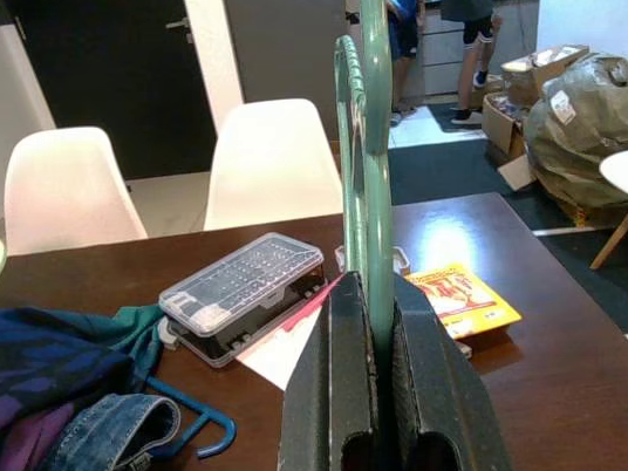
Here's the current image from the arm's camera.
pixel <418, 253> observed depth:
57cm
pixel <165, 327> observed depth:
51cm
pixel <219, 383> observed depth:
43cm
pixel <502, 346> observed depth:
42cm
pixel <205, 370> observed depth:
45cm
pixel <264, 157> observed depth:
114cm
